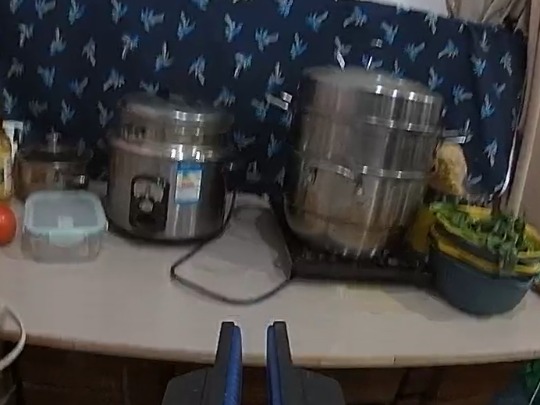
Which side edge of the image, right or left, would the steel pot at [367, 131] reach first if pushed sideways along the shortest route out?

Right

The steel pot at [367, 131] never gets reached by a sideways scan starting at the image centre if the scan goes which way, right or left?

Left

